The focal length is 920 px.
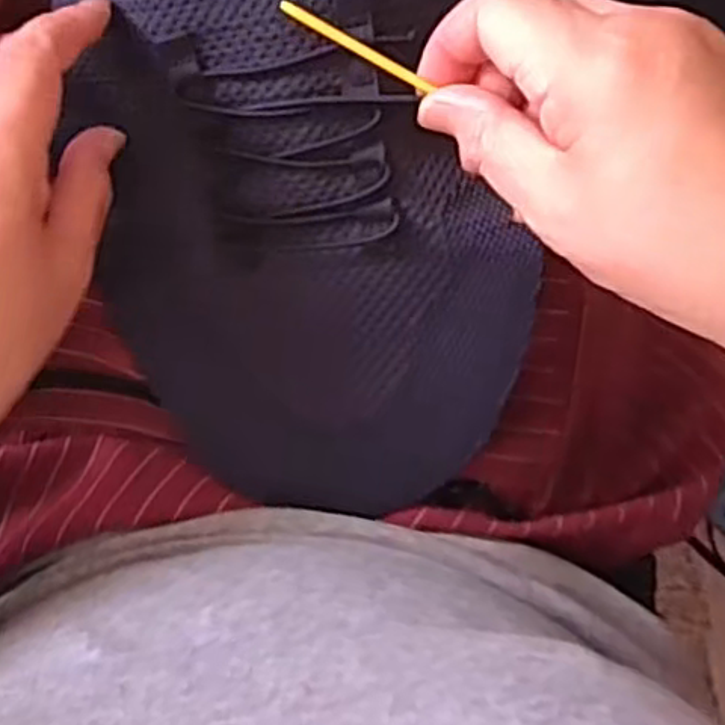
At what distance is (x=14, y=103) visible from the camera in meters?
0.27

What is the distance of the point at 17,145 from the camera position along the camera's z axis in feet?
0.87

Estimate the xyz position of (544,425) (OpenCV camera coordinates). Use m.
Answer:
(0.068, 0.021, 0.379)

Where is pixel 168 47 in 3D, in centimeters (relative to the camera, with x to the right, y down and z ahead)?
(-6.7, -10.9, 30.1)

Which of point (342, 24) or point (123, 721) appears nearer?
point (123, 721)

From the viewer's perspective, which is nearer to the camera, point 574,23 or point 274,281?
point 574,23

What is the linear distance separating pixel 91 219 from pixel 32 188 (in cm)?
3.6

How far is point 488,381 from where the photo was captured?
0.35 m

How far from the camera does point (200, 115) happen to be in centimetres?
31.3

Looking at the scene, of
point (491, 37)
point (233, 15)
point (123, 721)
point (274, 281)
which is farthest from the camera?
point (274, 281)

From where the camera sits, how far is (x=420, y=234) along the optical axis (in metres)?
0.32

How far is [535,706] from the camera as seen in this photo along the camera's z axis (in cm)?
23.8

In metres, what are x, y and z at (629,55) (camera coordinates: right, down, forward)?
(0.069, -0.081, 0.244)

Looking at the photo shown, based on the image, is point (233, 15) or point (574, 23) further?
point (233, 15)

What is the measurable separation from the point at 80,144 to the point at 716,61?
20.5 centimetres

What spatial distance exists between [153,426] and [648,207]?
212mm

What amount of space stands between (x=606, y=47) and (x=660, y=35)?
0.047 feet

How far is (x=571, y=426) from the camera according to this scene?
38.4 cm

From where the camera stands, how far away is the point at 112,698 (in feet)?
0.81

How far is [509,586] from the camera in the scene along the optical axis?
36.3 cm

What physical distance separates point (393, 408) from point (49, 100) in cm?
16.8

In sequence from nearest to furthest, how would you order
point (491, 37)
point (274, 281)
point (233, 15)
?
point (491, 37), point (233, 15), point (274, 281)

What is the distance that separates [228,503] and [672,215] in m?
0.19
